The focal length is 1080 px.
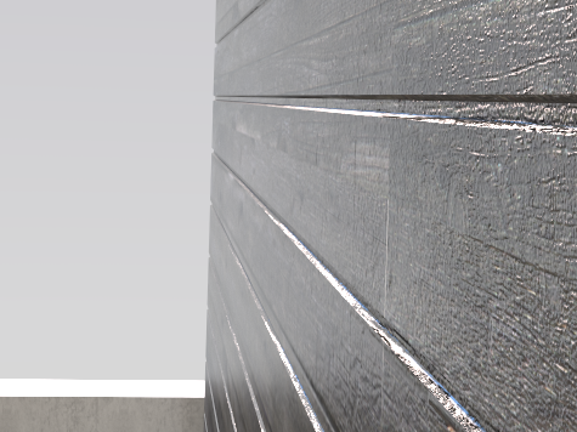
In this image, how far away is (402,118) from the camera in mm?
581

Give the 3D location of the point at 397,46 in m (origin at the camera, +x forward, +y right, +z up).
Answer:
(0.59, 0.06, 0.09)

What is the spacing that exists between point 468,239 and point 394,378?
159 mm

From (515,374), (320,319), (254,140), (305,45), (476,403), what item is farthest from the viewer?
(254,140)

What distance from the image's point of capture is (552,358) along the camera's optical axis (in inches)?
14.3

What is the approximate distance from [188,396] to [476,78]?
2.84 m

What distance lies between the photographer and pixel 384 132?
62 centimetres

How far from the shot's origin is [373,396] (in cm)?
65

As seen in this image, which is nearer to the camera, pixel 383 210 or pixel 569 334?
pixel 569 334

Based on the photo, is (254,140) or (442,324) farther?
(254,140)

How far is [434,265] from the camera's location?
0.51m

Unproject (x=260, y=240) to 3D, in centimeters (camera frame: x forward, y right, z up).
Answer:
(134, -3, -3)

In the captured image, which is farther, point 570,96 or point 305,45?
point 305,45

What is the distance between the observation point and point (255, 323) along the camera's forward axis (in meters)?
1.38

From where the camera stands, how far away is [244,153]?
1606 mm

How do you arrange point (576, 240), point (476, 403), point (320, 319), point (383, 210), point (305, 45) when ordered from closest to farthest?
point (576, 240), point (476, 403), point (383, 210), point (320, 319), point (305, 45)

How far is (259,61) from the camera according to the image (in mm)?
1404

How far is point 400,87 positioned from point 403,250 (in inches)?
3.5

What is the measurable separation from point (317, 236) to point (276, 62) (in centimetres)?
38

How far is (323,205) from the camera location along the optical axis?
0.84 m

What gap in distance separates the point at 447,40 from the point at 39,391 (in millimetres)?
2876

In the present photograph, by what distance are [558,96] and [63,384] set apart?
3.06 m

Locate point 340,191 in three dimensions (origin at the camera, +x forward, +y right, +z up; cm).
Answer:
(77, 4, 2)
